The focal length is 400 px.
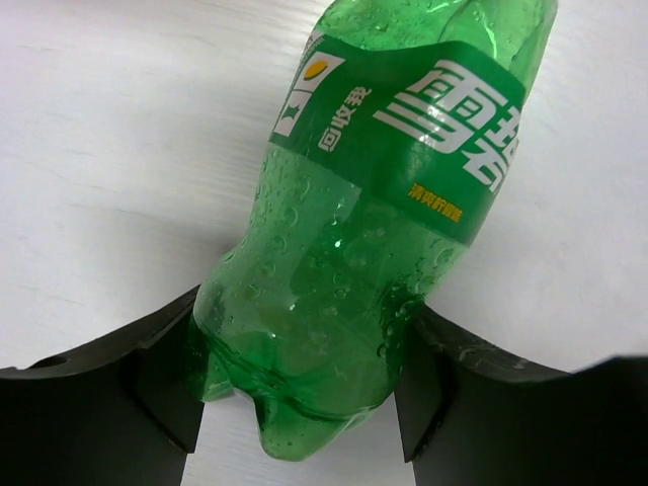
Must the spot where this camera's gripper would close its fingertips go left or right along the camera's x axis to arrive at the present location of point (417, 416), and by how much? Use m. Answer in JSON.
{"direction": "right", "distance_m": 0.030}

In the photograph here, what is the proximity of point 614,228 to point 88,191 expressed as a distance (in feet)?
0.623

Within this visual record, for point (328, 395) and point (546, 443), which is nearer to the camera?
point (546, 443)

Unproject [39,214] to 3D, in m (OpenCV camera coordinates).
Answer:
(-0.108, -0.013, 0.154)

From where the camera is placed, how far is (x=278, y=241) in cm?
9.5

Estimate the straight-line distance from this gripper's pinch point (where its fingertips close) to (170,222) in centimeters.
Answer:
5.6

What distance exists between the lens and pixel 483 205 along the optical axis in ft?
0.301

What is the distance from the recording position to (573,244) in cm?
13.9

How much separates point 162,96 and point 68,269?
0.271ft

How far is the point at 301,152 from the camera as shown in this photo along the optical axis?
9.0cm

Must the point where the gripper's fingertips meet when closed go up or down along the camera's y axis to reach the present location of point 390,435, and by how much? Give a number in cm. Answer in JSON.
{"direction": "down", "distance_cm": 6.8}

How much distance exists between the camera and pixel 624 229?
0.136 metres

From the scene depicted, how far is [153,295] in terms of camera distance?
0.531 ft

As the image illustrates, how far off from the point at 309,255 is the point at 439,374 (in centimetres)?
3.8

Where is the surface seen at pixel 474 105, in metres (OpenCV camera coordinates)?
(0.033, -0.029, 0.082)

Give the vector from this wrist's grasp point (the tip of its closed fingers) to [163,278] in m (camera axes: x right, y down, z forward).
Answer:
(-0.056, -0.004, 0.009)

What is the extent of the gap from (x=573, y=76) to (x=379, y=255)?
0.090 m

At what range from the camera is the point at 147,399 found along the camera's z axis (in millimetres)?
86

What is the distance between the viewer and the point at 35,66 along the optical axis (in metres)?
0.134

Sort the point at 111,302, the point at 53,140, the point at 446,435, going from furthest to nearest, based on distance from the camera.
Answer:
the point at 111,302 > the point at 53,140 > the point at 446,435

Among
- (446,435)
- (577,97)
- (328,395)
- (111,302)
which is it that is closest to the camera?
(446,435)

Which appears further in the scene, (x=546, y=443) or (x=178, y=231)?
(x=178, y=231)

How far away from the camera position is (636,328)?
0.148m

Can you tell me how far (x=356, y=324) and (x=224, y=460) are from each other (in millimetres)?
138

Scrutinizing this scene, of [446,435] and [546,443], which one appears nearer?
[546,443]

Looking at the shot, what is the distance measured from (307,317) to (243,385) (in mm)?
26

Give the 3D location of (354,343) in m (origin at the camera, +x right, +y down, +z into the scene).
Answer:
(0.010, 0.024, 0.099)
